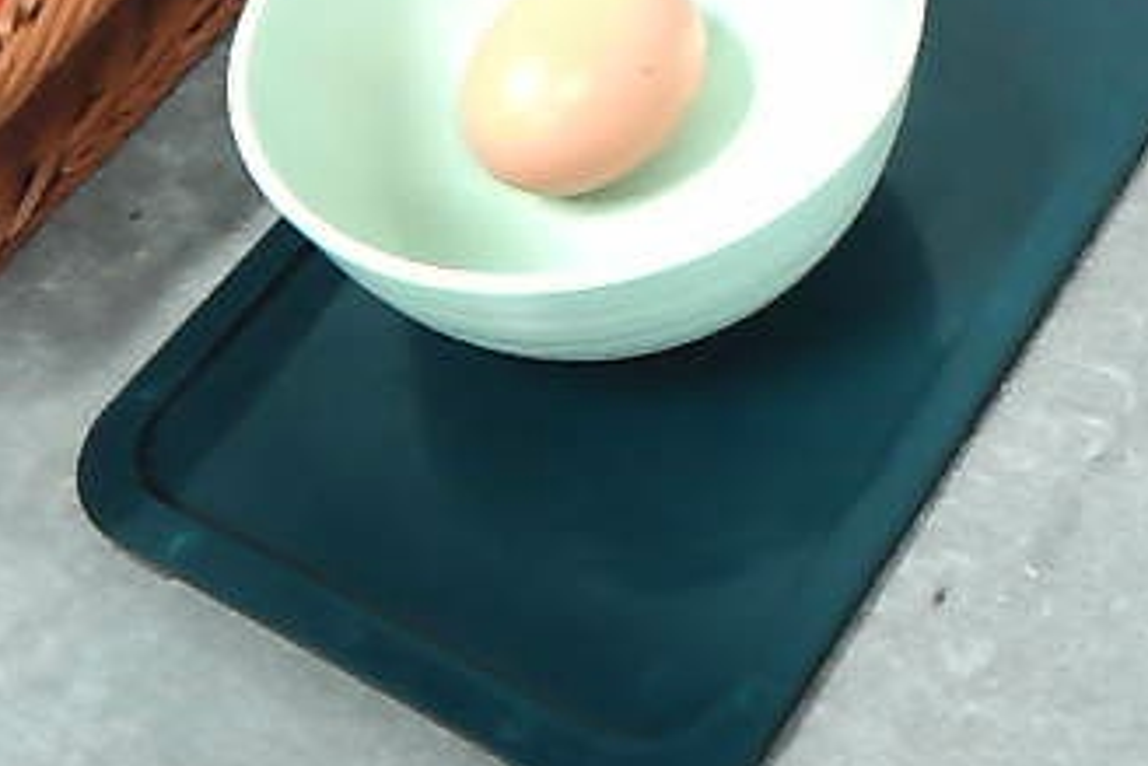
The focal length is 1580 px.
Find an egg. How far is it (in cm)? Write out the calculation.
Location: (579, 75)
Endpoints: (503, 14), (664, 142)
Apparent size = √((664 - 503)² + (142 - 14)²) = 206 px
True size ≈ 4.2 cm
Depth = focal length · true size / apparent size = 1580 · 4.2 / 206 = 32.2 cm
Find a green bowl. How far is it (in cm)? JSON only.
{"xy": [386, 89], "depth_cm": 32.1}
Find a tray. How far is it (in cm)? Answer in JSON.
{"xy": [673, 540], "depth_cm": 31.0}
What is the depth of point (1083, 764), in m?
0.283
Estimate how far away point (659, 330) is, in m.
0.294
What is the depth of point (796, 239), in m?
0.285
